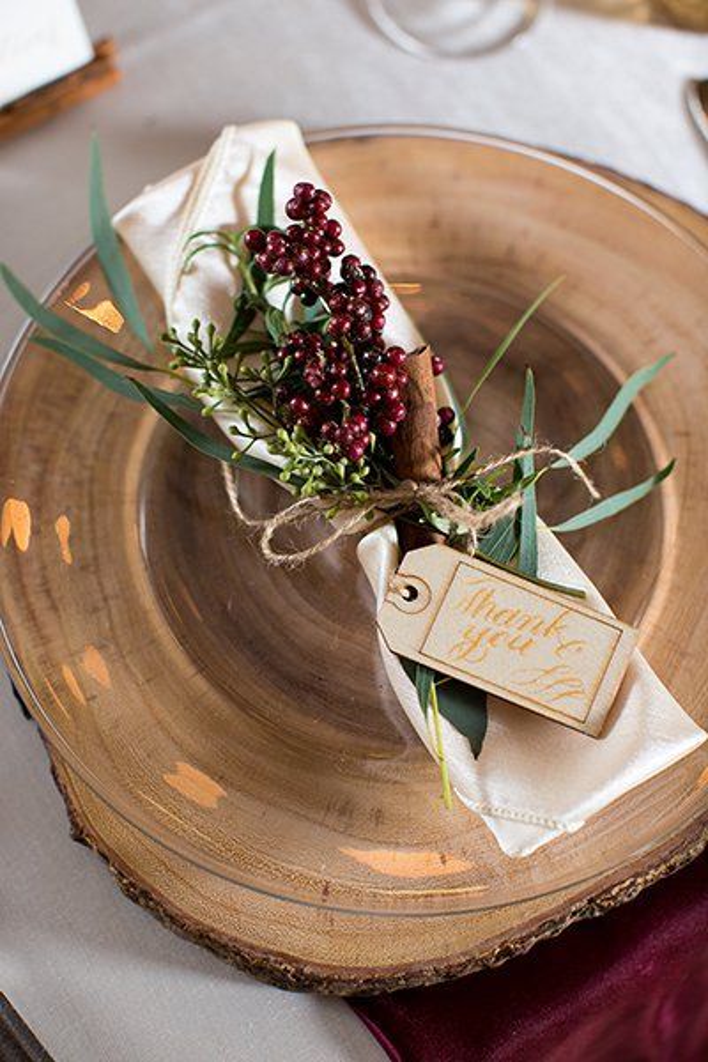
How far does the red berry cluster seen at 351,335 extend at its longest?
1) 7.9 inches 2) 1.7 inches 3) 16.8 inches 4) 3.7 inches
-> 4)
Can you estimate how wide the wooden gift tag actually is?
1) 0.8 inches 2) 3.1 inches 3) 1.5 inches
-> 3)
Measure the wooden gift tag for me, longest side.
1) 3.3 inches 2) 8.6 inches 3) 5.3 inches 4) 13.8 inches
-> 1)
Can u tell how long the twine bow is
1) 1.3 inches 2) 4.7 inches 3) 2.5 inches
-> 2)
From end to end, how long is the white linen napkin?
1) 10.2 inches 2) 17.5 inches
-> 1)
